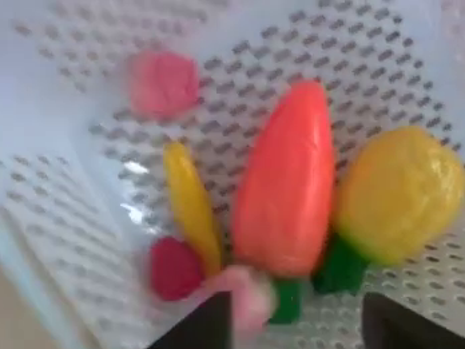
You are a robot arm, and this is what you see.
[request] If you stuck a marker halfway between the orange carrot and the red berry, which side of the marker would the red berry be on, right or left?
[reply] Left.
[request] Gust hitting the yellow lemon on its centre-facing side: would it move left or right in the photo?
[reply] Right.
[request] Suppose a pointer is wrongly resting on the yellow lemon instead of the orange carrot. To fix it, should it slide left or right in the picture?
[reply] Left.
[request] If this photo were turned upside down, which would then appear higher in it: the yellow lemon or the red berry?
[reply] The red berry.
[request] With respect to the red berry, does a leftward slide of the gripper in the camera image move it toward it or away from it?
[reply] Toward it.
